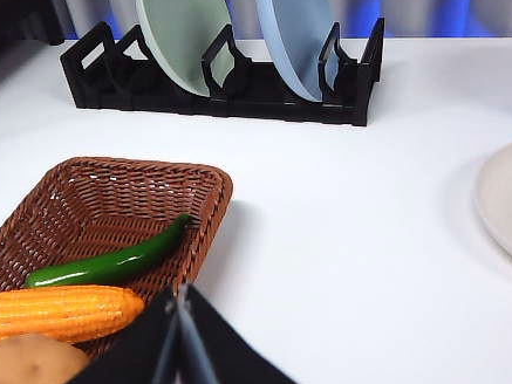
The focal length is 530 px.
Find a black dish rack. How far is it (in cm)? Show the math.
Position in the image: (124, 82)
Edges: (222, 30), (223, 116)
Span in the image = √((223 − 222)² + (116 − 30)²) = 86 px
Actual span ≈ 11.6 cm
Depth = focal length × actual span / span in the image = 530 × 11.6 / 86 = 71.5 cm
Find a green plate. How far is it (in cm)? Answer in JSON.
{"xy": [182, 6], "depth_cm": 69.2}
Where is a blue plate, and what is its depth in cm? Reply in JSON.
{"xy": [295, 16], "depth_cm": 64.3}
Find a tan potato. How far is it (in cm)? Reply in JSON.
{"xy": [27, 365], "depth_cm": 34.9}
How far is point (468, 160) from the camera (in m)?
0.537
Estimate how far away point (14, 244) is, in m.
0.479
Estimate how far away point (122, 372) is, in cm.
8.6
